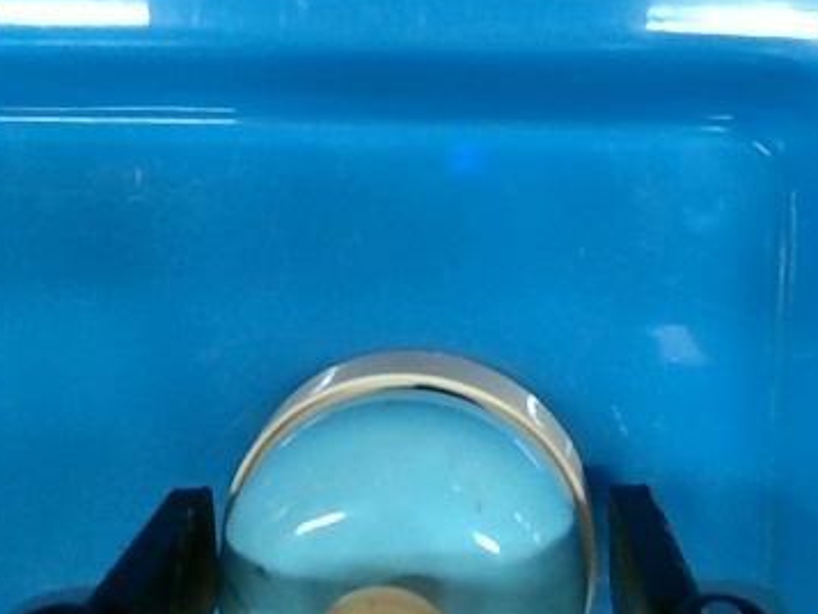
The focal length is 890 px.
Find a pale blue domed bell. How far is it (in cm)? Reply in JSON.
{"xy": [409, 530], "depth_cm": 12.6}
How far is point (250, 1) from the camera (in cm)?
12.3
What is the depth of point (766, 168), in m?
0.150
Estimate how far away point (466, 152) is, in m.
0.154
